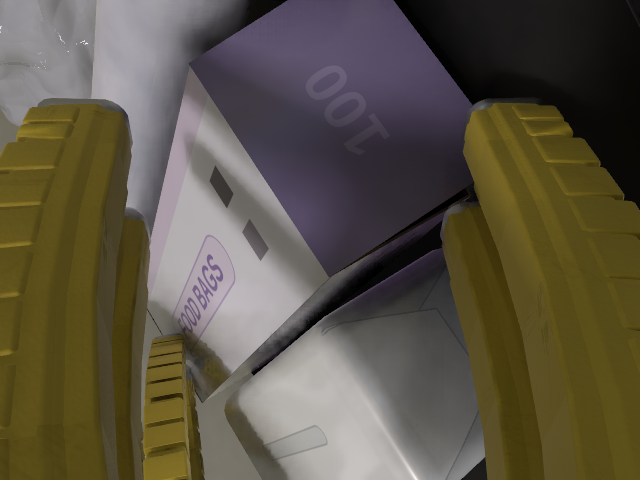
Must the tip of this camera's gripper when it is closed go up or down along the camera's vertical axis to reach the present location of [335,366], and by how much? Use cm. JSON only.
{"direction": "down", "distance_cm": 4.9}

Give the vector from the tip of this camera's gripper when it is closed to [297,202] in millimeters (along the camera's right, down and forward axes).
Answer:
(-1, 3, 14)

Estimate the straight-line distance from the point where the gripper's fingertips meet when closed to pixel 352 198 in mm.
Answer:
19

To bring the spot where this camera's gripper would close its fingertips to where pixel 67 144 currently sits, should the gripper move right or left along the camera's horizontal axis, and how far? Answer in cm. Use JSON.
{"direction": "left", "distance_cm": 4.4}

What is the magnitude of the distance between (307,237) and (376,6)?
0.07m

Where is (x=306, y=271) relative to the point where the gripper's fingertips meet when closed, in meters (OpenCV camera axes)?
(0.001, 0.022, 0.020)

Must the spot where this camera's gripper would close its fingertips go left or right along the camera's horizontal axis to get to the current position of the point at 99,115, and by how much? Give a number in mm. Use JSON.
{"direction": "left", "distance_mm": 42}

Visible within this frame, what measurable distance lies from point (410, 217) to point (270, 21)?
0.07 m

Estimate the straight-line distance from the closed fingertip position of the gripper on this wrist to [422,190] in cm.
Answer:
3.5

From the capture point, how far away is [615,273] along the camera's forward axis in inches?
3.56

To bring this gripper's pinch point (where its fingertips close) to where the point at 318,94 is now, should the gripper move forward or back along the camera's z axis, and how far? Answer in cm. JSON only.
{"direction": "forward", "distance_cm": 1.8}

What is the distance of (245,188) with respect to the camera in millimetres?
175

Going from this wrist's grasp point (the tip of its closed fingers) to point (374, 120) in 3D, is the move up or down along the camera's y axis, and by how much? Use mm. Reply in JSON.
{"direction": "up", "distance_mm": 20}

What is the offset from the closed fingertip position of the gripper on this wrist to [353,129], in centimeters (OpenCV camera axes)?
(1.4, -1.7, 1.6)

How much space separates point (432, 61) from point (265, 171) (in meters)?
0.06

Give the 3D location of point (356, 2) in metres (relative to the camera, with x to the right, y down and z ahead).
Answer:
(0.010, -0.068, 0.168)

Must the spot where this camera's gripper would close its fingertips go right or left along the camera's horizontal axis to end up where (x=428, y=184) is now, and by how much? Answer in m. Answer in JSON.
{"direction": "right", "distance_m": 0.034}

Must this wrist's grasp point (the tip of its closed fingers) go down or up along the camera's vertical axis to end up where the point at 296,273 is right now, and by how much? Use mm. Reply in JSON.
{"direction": "down", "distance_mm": 23}

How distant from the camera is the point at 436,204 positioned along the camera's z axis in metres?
0.16

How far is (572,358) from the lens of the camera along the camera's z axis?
0.08m
